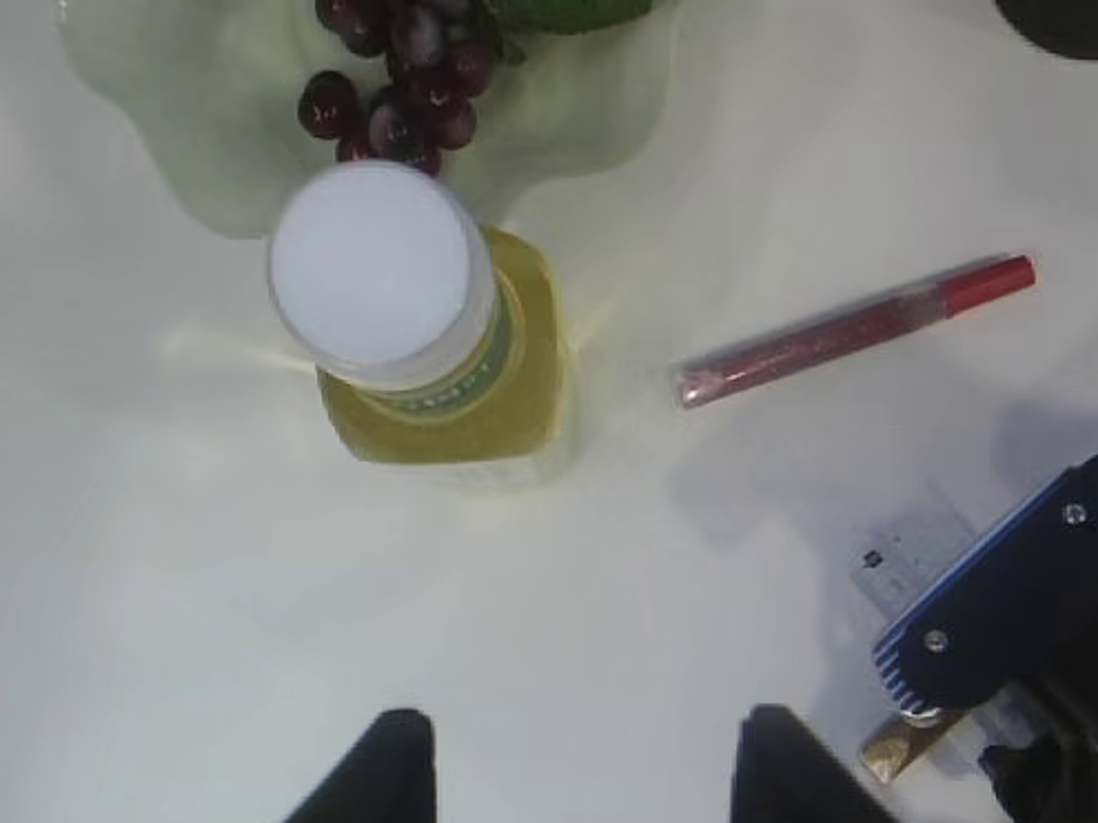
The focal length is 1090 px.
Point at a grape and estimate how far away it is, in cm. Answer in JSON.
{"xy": [398, 78], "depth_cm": 37.7}
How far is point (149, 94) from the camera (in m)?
0.366
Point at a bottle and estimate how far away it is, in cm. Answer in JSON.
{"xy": [409, 311], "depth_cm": 19.8}
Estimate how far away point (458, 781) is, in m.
0.393
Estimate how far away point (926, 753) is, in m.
0.387
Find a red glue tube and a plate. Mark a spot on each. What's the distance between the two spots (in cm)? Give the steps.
Red glue tube: at (852, 329), depth ≈ 38.9 cm
Plate: at (143, 112), depth ≈ 35.8 cm
Gap across the image ≈ 24.8 cm
Depth gap = 38.9 − 35.8 = 3.1 cm
Distance = √(gap across the image² + depth gap²) = √(24.8² + 3.1²) = 25.0 cm
